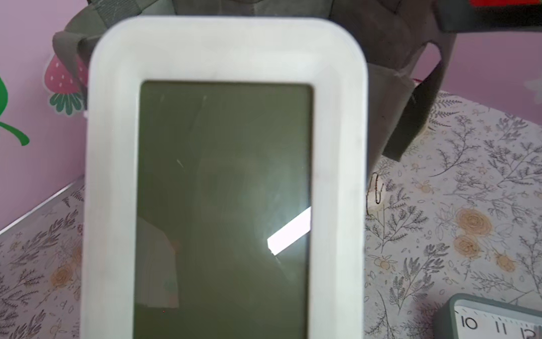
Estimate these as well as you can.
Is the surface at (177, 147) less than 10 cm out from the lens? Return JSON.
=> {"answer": true}
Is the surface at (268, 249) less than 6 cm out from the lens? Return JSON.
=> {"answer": false}
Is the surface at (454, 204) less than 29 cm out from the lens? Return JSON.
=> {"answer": false}
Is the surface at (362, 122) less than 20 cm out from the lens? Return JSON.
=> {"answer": true}
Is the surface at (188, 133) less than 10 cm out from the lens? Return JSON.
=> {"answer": true}
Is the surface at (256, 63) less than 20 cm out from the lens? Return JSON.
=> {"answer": true}
